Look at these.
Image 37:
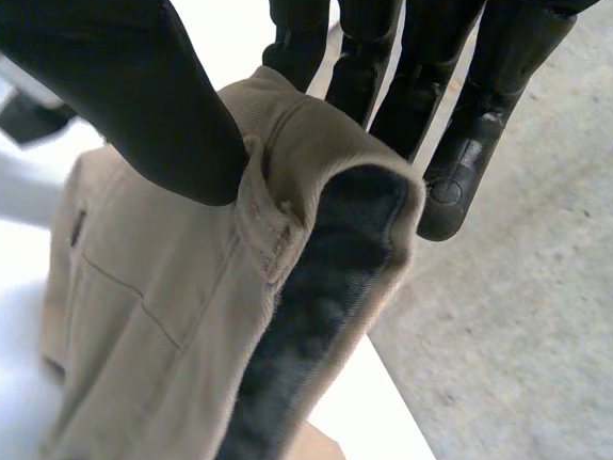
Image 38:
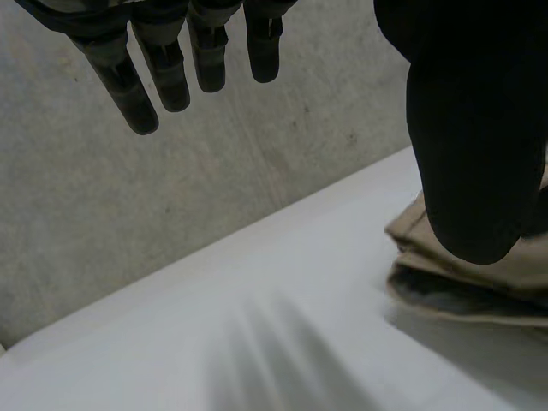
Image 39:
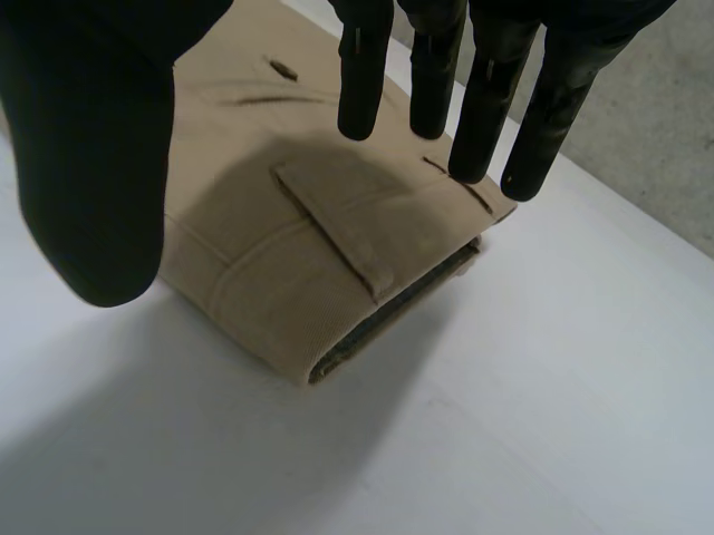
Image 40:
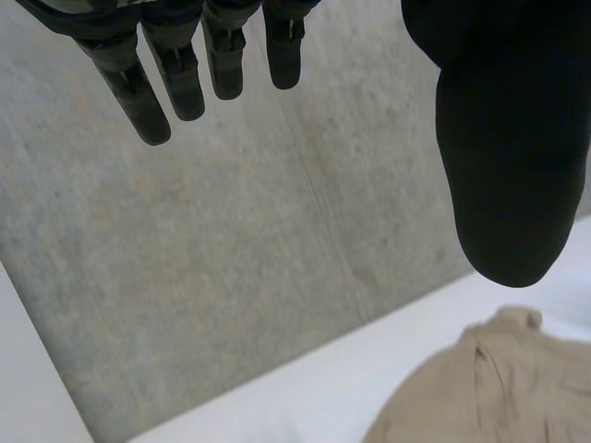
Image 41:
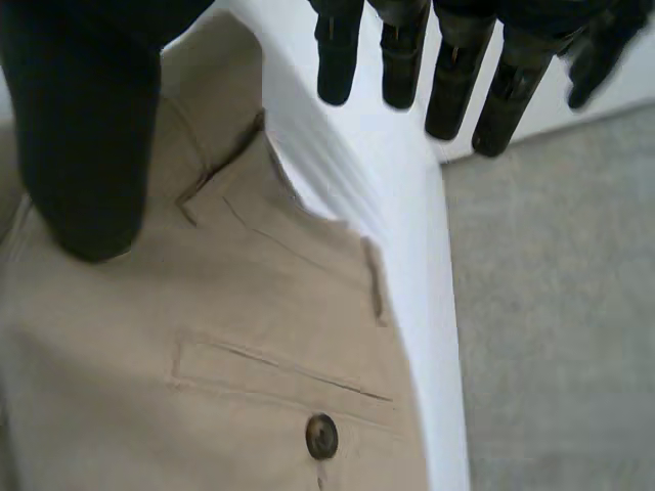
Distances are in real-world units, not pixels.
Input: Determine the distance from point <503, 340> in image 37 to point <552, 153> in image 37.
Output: 319 millimeters.
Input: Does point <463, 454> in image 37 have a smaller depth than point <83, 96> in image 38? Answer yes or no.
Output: No.
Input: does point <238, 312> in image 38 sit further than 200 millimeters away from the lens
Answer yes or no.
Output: Yes.
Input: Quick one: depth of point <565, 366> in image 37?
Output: 634 millimeters.
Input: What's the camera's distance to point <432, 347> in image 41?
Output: 587 millimeters.
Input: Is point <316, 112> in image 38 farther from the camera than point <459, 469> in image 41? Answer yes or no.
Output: Yes.
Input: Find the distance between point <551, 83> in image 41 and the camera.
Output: 713 millimeters.
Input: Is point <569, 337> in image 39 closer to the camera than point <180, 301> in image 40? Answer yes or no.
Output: Yes.
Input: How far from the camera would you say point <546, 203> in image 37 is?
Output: 680 millimeters.
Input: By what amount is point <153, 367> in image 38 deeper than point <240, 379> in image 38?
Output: 60 millimeters.
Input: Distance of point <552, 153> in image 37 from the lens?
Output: 686 millimeters.
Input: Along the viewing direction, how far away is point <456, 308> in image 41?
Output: 714 millimeters.
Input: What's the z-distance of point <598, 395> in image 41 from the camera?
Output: 547 millimeters.
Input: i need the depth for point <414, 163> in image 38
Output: 667 millimeters.
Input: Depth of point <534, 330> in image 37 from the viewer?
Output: 663 millimeters.
